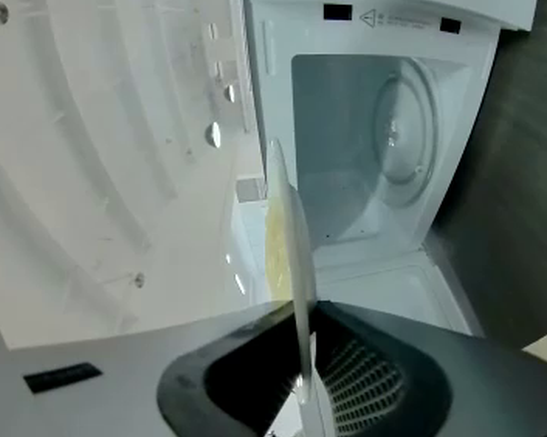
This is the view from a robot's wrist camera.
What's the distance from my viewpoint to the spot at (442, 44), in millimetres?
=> 138 millimetres.
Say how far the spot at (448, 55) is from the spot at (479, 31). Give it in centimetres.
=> Straight line: 4.0 centimetres.
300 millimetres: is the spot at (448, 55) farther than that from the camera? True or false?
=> False
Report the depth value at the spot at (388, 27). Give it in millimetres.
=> Around 132 millimetres.
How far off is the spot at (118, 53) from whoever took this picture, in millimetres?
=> The camera is 2973 millimetres from the spot at (118, 53).
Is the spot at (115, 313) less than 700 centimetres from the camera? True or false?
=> True
